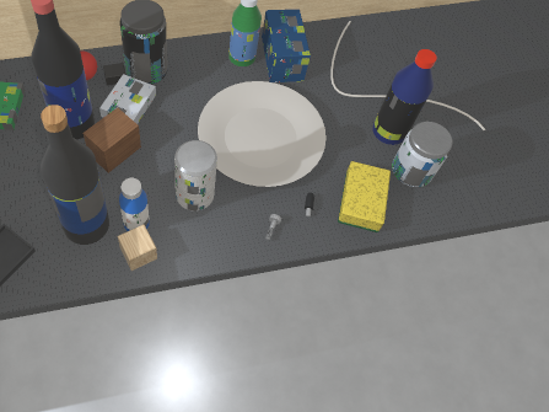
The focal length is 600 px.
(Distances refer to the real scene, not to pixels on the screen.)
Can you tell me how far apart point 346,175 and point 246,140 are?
0.188 m

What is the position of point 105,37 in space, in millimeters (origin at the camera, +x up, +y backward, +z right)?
(459, -1568, -459)

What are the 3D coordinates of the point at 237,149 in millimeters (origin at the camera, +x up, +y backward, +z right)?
(102, -1072, -66)

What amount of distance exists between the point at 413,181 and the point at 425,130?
9.5cm

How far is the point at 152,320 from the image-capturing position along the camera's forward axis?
1.599m

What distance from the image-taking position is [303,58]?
1.110 m

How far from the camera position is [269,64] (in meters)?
1.149

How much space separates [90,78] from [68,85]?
181 millimetres

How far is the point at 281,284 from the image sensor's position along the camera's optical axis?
1.696 m

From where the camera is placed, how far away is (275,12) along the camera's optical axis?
1.147 m

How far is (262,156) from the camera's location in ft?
3.515

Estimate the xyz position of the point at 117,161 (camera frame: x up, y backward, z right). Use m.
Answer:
(0.077, -1.018, -0.272)

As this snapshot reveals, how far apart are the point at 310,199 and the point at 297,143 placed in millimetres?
122

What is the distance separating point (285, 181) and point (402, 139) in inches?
9.53

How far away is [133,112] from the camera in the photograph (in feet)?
3.453

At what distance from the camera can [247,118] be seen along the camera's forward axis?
3.631ft

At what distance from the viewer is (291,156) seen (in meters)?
1.078
